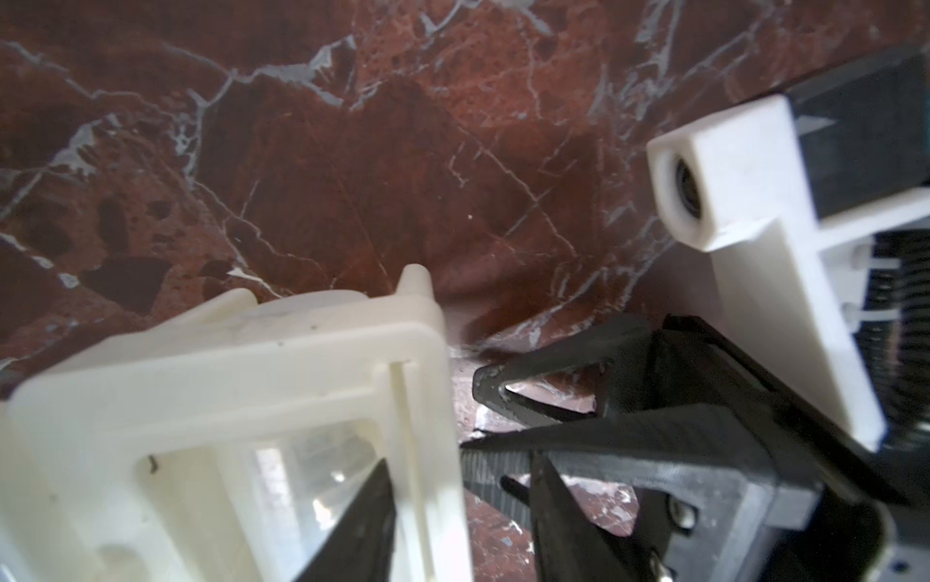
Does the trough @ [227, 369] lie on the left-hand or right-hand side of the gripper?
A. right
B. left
B
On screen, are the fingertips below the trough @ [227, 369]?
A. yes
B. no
A
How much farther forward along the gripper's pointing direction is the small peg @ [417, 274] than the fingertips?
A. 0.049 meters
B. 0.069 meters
B
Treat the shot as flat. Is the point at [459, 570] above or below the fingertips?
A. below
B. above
A
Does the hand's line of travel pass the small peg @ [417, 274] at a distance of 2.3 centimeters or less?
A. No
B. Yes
A
